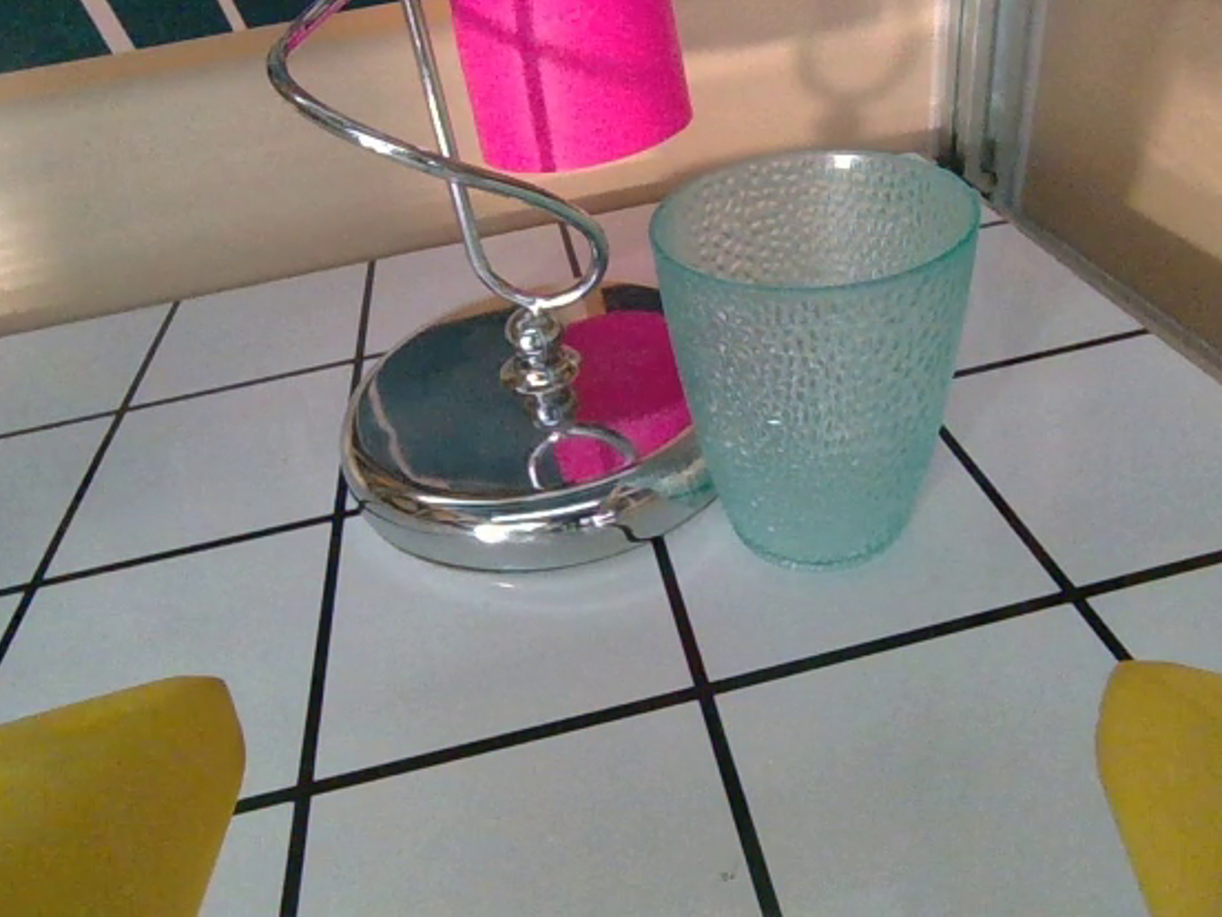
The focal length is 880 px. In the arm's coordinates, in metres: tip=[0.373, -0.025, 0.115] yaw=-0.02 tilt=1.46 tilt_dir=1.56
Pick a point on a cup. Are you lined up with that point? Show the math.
Cup: pixel (820, 353)
Where the gripper would land, going straight down: below the picture
Offset right in the picture ≈ 0.037 m
Offset up in the picture ≈ 0.113 m
Picture right, in the arm's axes = (cos(yaw), sin(yaw)) = (cos(-0.02), sin(-0.02)) = (1.000, -0.020)
Picture up, in the arm's axes = (-sin(yaw), cos(yaw)) = (0.020, 1.000)
Move = offset right * picture right + offset up * picture up = 0.037 * (1.000, -0.020) + 0.113 * (0.020, 1.000) = (0.039, 0.112) m
Goal = tip + move = (0.373, -0.025) + (0.039, 0.112) = (0.412, 0.087) m
Distance to move = sqrt(0.039^2 + 0.112^2) = 0.119 m
Lined up (within 0.02 m)? 0.119 >= 0.02, so no
